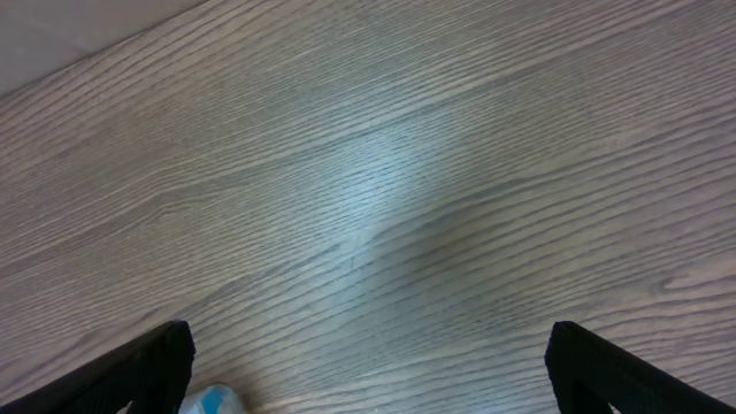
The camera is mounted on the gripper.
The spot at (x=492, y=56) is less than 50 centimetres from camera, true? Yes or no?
Yes.
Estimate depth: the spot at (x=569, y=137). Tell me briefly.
About 31.0 centimetres.
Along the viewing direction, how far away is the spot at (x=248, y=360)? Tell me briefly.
I'd estimate 35.1 centimetres.
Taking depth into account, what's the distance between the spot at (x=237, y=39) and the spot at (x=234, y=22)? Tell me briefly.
Close to 1.6 centimetres.
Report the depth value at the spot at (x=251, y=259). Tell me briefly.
Looks like 34.8 centimetres.
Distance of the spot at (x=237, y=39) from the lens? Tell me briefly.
Maybe 34.3 centimetres.
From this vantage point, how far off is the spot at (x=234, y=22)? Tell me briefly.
Close to 34.3 centimetres.
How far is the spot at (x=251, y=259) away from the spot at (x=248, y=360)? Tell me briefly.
My estimate is 9.6 centimetres.
